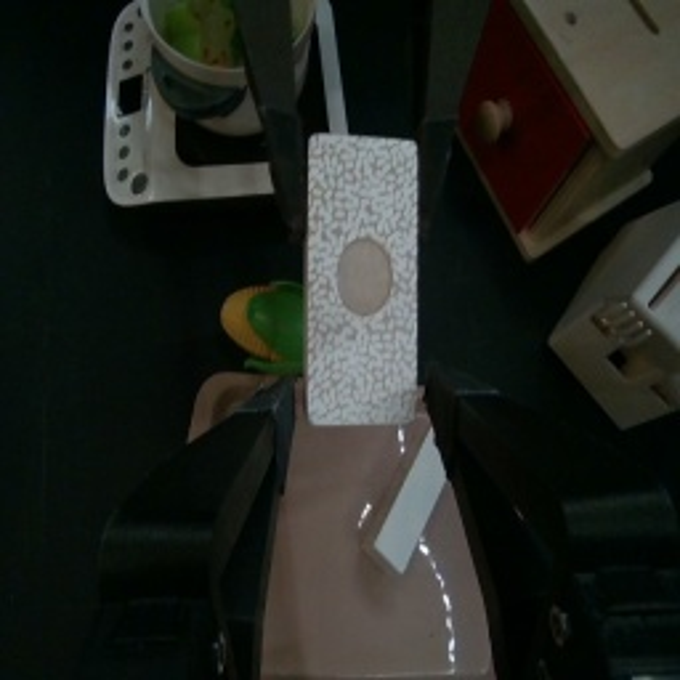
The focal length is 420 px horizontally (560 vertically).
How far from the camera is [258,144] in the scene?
272 mm

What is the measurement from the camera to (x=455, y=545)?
240 mm

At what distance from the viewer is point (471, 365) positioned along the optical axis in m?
0.27

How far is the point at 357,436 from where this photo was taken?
0.817 ft

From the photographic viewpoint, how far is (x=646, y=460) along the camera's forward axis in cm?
26.7
